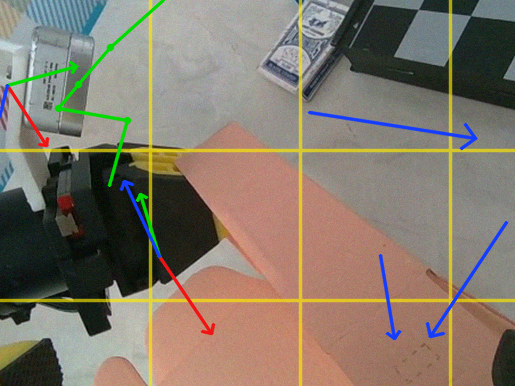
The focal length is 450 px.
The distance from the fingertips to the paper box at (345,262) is 6.9 cm.
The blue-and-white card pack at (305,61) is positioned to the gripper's right.
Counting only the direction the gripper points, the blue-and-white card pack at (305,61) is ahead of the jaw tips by 34.5 cm.
